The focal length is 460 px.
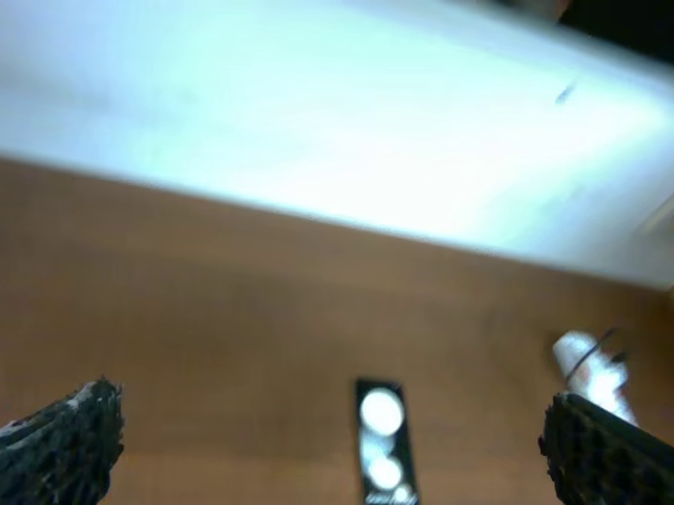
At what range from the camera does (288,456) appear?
0.517 metres

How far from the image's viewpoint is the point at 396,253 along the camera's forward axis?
0.826m

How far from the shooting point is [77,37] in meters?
0.570

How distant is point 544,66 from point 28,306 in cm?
74.5

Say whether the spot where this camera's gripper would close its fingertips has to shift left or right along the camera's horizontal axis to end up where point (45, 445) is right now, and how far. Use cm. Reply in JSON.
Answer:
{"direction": "left", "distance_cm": 4.6}

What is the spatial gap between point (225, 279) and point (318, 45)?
0.346m

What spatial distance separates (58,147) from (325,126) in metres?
0.400

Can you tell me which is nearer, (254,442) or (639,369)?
(254,442)

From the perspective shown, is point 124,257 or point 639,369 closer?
point 124,257

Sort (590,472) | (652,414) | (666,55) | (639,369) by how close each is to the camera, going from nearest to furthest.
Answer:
(590,472), (666,55), (652,414), (639,369)

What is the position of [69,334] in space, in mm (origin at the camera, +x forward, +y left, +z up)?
(533, 313, -96)

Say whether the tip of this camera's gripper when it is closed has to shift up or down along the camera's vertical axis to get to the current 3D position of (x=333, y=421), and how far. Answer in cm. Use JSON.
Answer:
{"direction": "down", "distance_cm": 17.6}

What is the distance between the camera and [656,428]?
731 millimetres

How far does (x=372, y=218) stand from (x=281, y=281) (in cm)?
22.8

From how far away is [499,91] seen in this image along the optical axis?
66.6cm

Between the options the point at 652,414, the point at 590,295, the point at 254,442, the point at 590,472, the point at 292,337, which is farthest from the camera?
the point at 590,295

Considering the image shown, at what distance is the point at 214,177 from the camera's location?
2.429 feet

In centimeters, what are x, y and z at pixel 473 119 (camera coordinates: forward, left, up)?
(69.6, -21.0, 20.4)

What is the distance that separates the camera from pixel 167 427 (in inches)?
19.62

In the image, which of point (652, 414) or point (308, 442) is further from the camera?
point (652, 414)

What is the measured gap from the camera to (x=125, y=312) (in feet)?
1.889

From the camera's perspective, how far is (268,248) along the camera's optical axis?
73.0cm

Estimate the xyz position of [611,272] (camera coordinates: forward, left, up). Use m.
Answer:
(0.996, -0.608, -0.045)

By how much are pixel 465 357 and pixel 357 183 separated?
0.331 m

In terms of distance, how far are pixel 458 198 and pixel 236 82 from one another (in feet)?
1.383

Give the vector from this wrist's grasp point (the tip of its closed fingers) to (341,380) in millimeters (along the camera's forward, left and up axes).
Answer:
(512, -6, -137)

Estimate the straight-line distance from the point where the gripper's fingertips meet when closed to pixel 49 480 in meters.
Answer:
0.052
